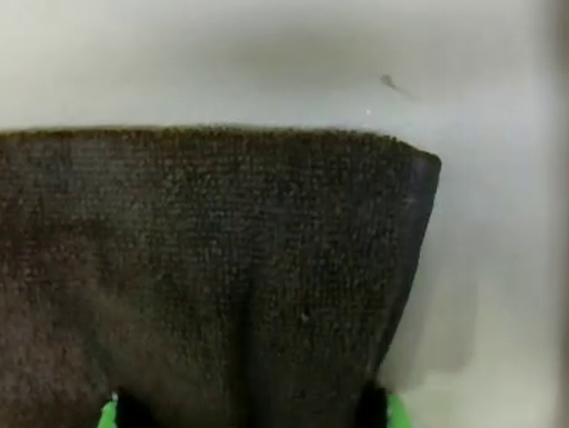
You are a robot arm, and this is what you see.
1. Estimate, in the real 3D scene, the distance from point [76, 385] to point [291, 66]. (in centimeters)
My estimate is 10.2cm.
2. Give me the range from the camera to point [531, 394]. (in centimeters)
That's 14.9cm.
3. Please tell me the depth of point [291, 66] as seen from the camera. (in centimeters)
Close to 13.4cm.
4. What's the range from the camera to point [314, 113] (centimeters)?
I'd estimate 13.6cm.
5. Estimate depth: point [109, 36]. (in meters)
Roughly 0.133m from the viewpoint.
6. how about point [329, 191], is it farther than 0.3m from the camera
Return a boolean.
false
